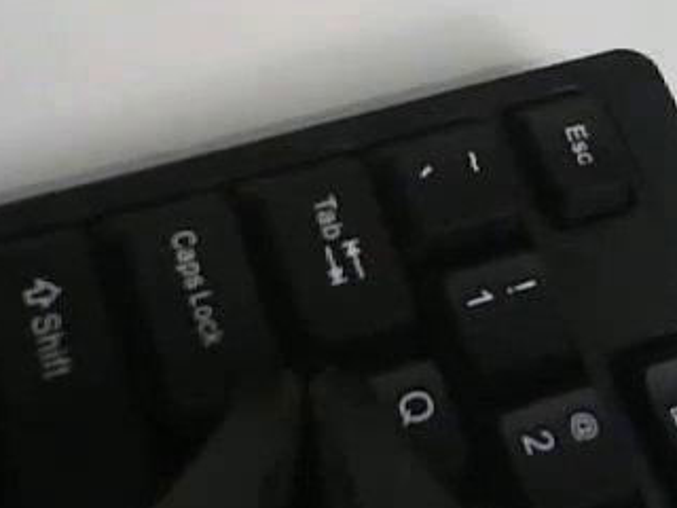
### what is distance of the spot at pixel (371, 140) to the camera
14.4 cm

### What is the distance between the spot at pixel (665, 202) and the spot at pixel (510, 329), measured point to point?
3.1 cm

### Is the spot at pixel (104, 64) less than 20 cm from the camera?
Yes

